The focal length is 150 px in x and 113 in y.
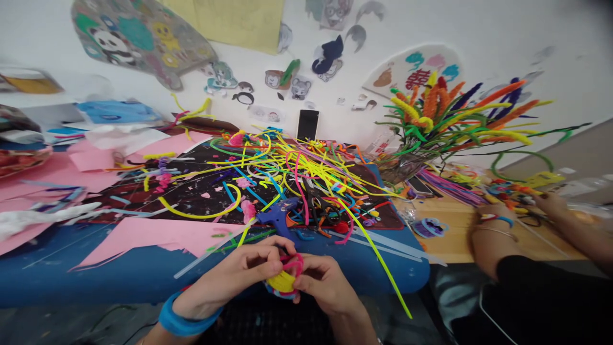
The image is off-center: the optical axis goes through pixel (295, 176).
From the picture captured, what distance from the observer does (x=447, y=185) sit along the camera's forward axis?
617mm

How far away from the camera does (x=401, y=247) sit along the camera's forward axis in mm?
320

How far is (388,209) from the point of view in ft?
1.343

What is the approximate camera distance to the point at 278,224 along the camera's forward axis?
283 mm

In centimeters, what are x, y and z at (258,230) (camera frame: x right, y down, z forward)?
(-7.0, 13.7, 28.9)

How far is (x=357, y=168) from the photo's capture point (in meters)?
0.513

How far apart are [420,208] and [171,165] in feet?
2.478

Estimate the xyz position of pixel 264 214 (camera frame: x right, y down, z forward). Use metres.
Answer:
(-0.058, 0.098, 0.290)

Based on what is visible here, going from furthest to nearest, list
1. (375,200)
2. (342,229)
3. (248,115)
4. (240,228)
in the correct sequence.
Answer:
(248,115)
(375,200)
(342,229)
(240,228)

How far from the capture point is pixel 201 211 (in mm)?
298

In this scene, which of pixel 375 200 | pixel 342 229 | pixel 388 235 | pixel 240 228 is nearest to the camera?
pixel 240 228

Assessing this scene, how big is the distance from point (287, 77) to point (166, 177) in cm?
48.0

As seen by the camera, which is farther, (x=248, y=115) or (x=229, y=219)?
(x=248, y=115)

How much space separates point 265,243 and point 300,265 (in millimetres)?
65

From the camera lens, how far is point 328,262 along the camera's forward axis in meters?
0.208

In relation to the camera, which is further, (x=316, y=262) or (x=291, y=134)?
(x=291, y=134)

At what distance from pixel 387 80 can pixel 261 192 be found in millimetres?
603

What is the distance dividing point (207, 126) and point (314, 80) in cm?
42.7

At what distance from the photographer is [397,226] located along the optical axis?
0.368m

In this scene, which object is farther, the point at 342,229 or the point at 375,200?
the point at 375,200

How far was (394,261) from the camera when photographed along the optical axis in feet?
0.990

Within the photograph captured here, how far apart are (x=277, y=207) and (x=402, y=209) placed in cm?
41.2

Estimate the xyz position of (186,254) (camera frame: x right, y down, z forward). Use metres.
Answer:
(-0.171, 0.164, 0.239)
